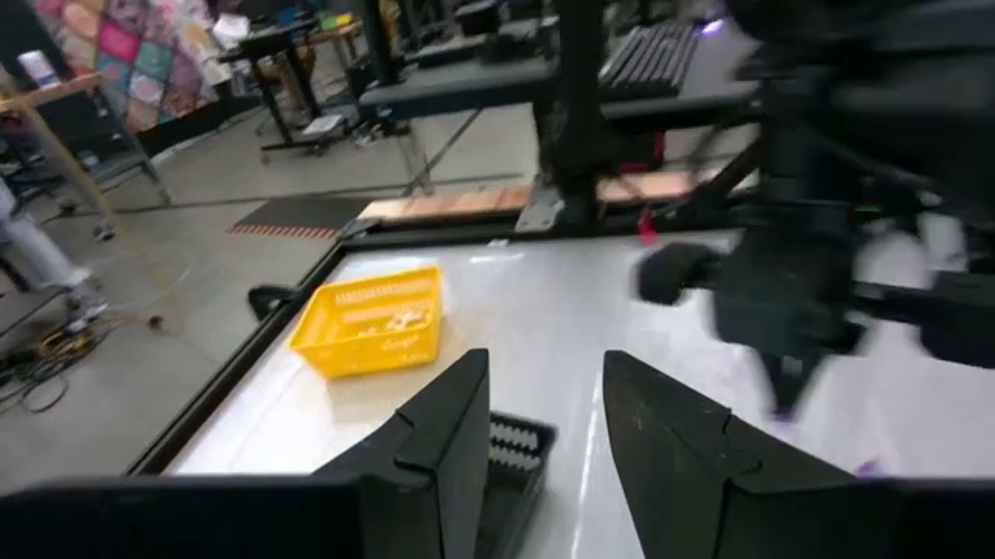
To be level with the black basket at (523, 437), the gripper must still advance 22 cm.
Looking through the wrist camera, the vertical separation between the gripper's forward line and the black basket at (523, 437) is 18 cm down.
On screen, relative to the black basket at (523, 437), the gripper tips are higher.
